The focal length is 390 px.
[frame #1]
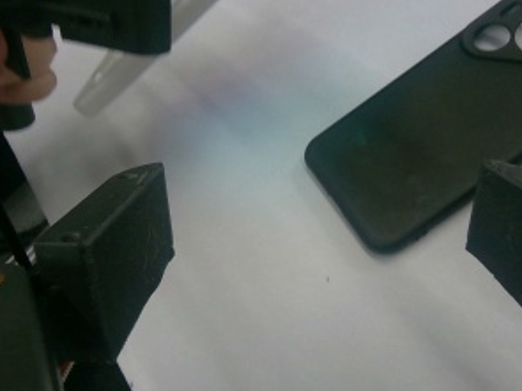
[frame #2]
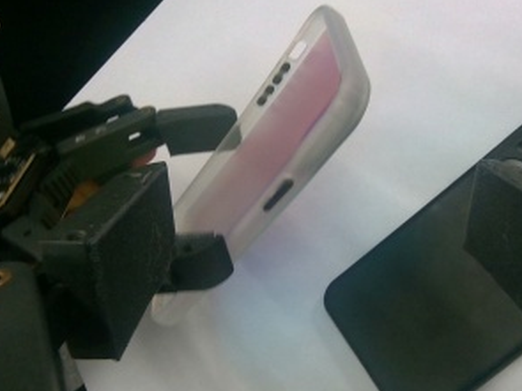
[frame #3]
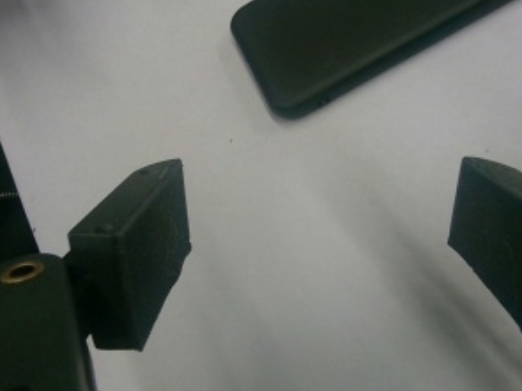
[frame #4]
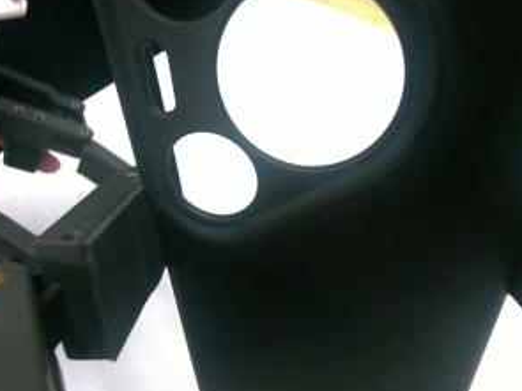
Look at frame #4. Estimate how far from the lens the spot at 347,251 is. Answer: About 3.0 inches
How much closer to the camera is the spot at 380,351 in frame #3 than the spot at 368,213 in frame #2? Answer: 3.4 inches
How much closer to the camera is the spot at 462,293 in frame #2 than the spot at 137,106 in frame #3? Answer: 2.1 inches
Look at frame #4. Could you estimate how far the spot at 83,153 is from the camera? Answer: About 9.1 inches
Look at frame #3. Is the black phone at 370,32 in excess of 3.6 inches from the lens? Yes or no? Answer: Yes
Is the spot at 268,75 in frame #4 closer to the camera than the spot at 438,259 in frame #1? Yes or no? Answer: No
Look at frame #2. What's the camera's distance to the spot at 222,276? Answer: About 5.6 inches
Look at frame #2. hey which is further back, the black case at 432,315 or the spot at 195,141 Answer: The spot at 195,141
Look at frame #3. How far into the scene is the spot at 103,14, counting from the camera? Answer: About 10.4 inches
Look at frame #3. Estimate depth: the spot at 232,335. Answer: About 6.1 inches
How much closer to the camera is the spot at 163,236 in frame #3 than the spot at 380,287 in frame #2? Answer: 3.9 inches
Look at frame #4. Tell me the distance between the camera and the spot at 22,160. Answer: About 9.6 inches
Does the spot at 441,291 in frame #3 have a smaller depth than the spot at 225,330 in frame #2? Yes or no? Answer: Yes
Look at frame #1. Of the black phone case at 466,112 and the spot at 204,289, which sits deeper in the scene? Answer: The spot at 204,289
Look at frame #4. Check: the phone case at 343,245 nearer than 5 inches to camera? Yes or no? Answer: Yes
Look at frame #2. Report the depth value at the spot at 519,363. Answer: About 6.1 inches
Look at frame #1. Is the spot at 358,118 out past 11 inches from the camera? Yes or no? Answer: No
